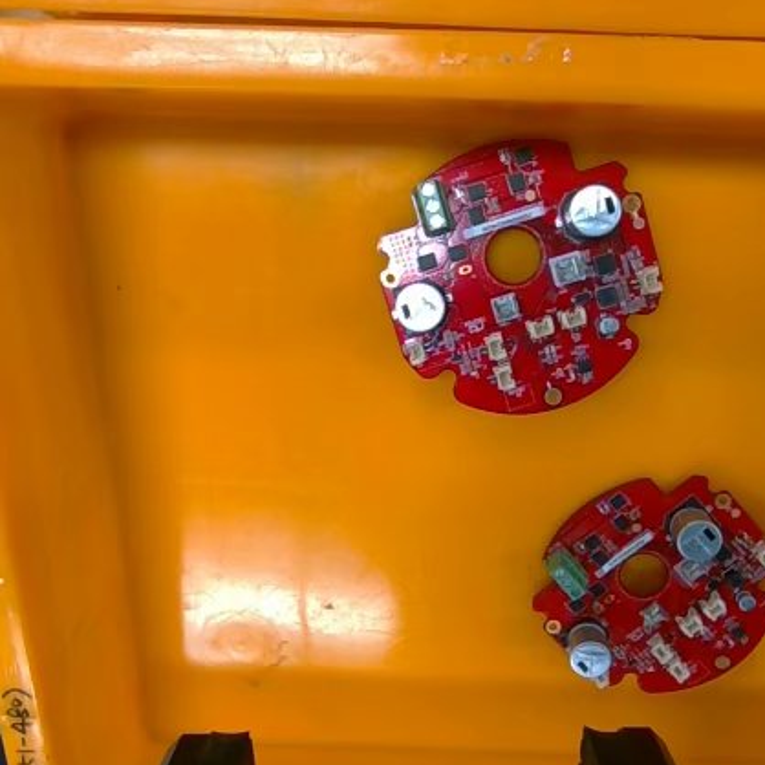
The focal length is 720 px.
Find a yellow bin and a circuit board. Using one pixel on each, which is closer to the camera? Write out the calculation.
Yellow bin: at (215, 445), depth ≈ 27.9 cm
Circuit board: at (595, 251), depth ≈ 24.1 cm
Compare the depths: 24.1 < 27.9
Closer to the camera: circuit board
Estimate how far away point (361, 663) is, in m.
0.313
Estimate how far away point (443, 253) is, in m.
0.244
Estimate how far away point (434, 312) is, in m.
0.231
